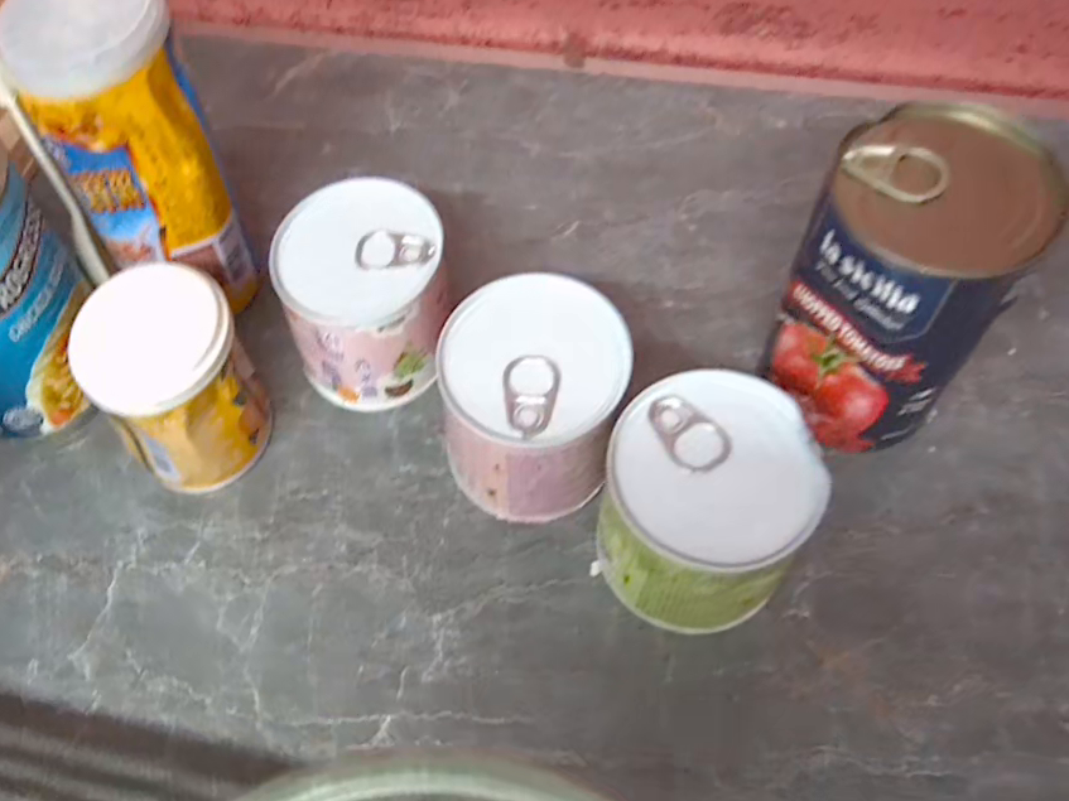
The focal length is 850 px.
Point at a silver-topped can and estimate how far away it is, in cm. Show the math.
Position in the image: (360, 278)
Endpoints: (286, 314), (447, 274)
Size in pixels = √((447 − 286)² + (314 − 274)²) = 166 px
Real size ≈ 6.9 cm
Depth = focal length × real size / size in pixels = 850 × 6.9 / 166 = 35.3 cm
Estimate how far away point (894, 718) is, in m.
0.317
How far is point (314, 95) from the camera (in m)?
0.503
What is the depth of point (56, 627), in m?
0.373
